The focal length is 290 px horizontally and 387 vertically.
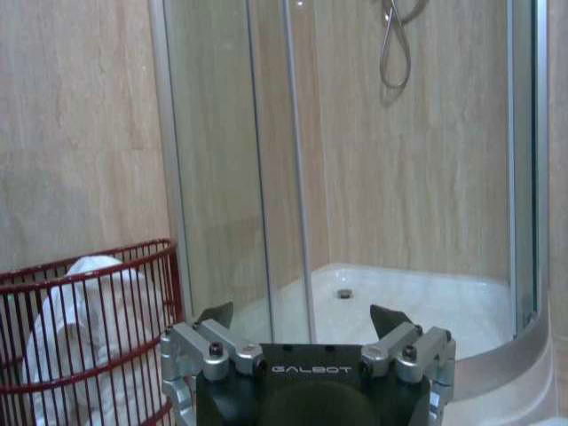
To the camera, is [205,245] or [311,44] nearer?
[205,245]

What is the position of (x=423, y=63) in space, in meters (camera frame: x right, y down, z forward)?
(0.561, -0.474, 1.182)

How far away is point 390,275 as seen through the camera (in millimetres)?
1288

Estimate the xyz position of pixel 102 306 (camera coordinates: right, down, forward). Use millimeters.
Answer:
(-358, 130, 555)

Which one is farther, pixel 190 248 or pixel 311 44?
pixel 311 44

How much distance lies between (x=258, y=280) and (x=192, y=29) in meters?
0.528

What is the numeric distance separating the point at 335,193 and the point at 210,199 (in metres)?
0.812

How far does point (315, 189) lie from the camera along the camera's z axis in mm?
1440

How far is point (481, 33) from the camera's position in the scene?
1058 millimetres

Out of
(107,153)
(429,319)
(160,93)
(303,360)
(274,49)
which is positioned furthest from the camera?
(429,319)

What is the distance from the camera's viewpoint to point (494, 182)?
3.463 ft

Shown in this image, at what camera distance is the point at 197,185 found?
0.822 meters

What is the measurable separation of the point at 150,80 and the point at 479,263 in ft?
4.072

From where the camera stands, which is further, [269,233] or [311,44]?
[311,44]

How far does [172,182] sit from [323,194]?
2.688ft

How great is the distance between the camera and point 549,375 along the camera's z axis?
665 millimetres

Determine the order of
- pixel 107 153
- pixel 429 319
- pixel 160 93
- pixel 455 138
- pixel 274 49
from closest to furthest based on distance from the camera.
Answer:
1. pixel 274 49
2. pixel 107 153
3. pixel 160 93
4. pixel 429 319
5. pixel 455 138

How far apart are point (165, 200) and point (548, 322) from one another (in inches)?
41.68

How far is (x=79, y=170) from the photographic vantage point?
0.710 metres

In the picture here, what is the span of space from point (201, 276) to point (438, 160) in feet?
3.185

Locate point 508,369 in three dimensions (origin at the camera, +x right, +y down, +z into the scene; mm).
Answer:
(456, 235, 590)

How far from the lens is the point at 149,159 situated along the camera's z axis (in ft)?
2.736

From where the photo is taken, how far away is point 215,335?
0.146m
